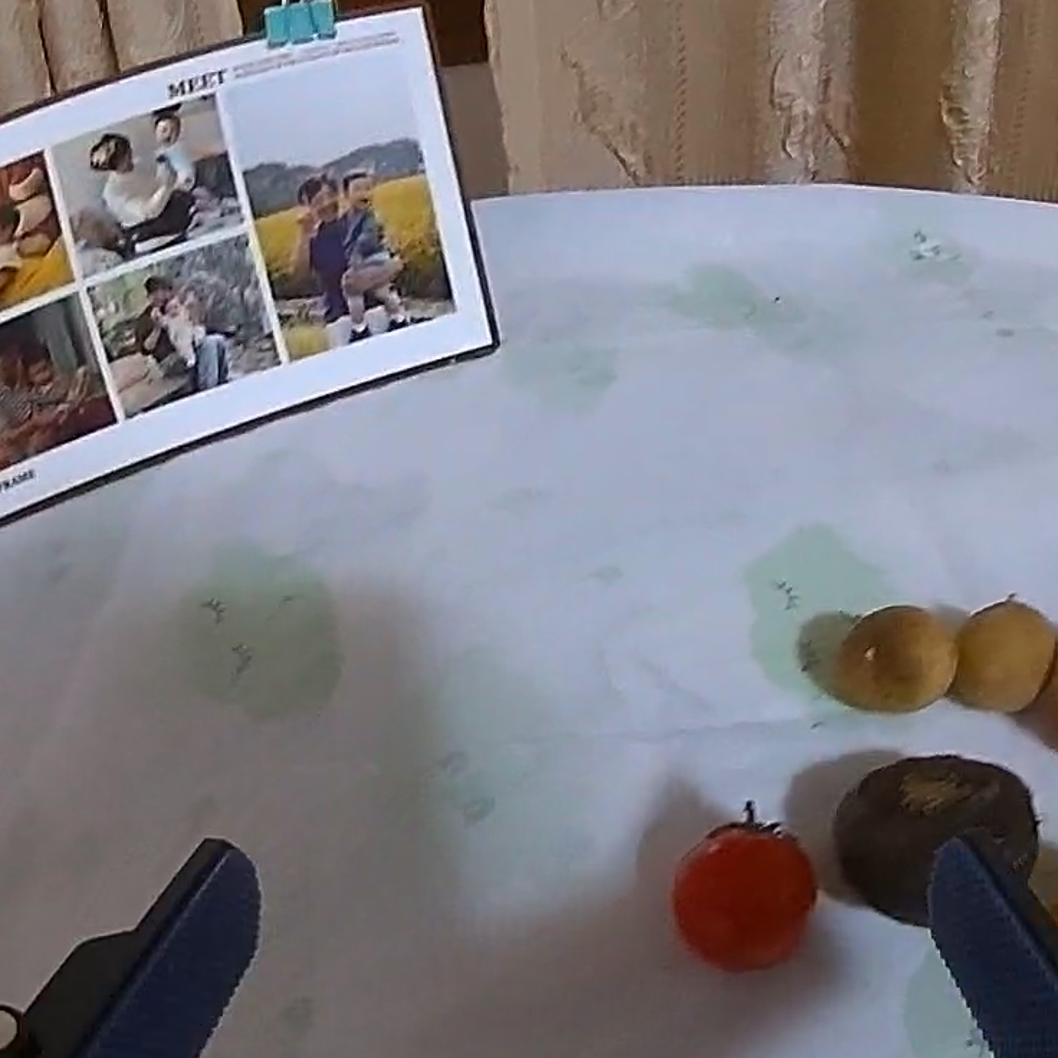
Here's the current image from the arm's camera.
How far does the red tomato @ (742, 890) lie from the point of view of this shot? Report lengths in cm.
Around 15.0 cm.
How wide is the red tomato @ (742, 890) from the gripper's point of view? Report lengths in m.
Something like 0.027 m.
